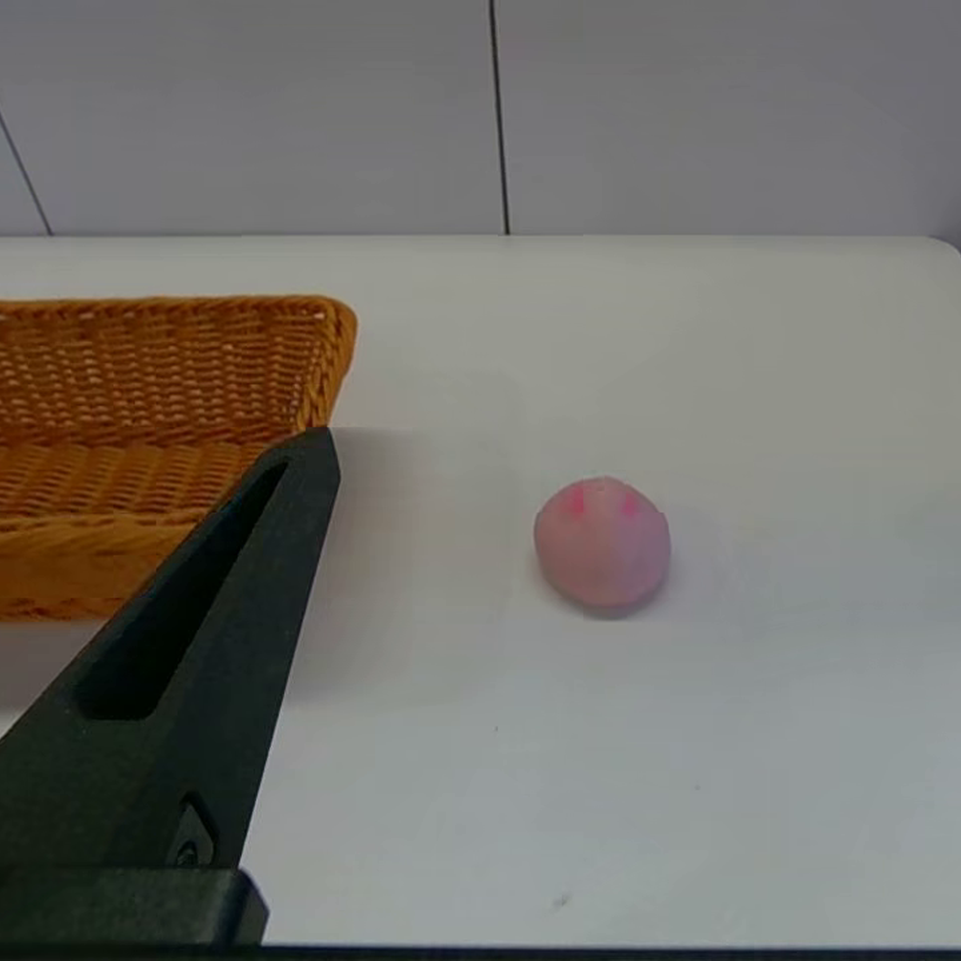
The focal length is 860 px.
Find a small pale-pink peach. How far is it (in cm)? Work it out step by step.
Position in the image: (603, 541)
Opposite edges: (551, 498), (656, 595)
Size in the image = √((656 - 551)² + (595 - 498)²) = 143 px
Real size ≈ 6.2 cm
Distance = focal length × real size / size in the image = 860 × 6.2 / 143 = 37.3 cm
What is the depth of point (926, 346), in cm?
56.3
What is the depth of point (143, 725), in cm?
7.4
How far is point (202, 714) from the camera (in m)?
0.08
